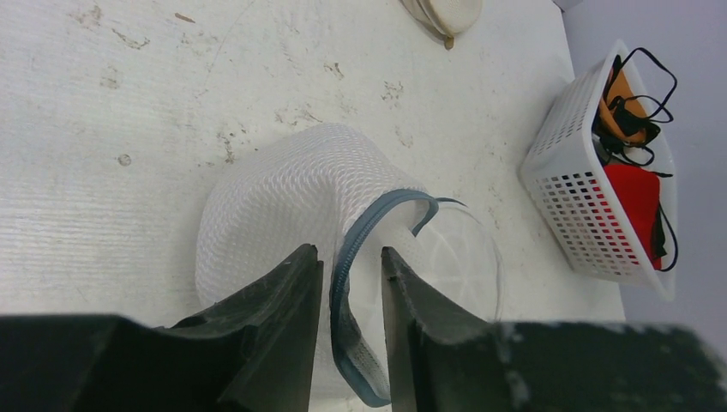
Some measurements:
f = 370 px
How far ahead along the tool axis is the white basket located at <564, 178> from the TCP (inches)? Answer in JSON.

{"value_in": 9.0}

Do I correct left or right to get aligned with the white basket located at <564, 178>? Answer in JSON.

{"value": "right"}

